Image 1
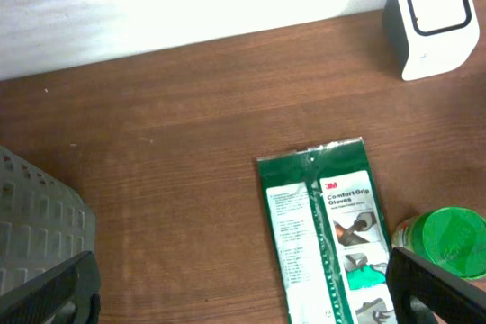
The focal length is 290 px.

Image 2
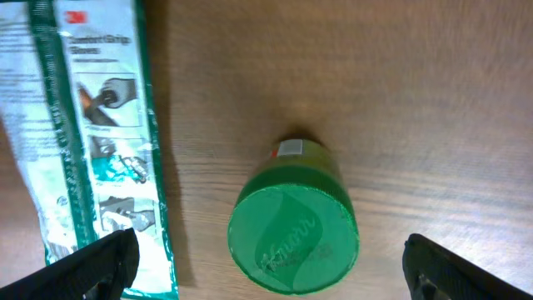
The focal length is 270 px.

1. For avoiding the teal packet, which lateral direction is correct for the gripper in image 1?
left
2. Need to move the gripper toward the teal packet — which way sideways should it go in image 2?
left
